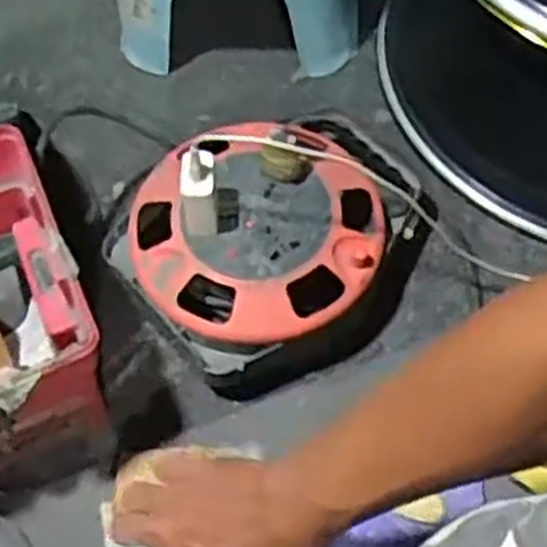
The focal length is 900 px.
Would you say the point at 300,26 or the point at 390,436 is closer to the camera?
the point at 390,436

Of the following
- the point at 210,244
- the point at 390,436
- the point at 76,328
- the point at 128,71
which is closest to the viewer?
the point at 390,436

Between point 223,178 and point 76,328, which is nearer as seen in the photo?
point 76,328

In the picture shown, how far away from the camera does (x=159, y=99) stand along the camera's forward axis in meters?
0.910

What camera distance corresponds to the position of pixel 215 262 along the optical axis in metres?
0.698

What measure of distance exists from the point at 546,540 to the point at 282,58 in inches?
27.91

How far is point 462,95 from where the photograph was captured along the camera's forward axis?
768mm

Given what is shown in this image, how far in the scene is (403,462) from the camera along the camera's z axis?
1.434ft

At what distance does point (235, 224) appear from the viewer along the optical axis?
0.719 m

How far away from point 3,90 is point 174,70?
6.65 inches

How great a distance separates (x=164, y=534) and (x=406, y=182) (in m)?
0.371

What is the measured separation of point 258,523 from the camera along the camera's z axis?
1.721 ft

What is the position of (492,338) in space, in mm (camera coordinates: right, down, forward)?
(94, 28, 383)

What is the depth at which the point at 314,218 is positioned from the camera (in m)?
0.711

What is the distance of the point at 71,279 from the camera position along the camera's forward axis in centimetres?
61.6

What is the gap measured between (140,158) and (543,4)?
40.9 cm

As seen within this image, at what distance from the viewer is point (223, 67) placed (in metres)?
0.903

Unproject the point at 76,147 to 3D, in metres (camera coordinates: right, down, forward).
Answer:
(-0.182, -0.118, 0.846)

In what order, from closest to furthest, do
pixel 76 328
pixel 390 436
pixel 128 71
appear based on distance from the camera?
1. pixel 390 436
2. pixel 76 328
3. pixel 128 71

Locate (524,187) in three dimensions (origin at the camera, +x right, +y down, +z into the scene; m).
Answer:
(0.228, -0.078, 0.799)

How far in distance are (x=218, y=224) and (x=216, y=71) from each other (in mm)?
252

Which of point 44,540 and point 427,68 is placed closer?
point 44,540

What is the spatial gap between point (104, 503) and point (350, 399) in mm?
202
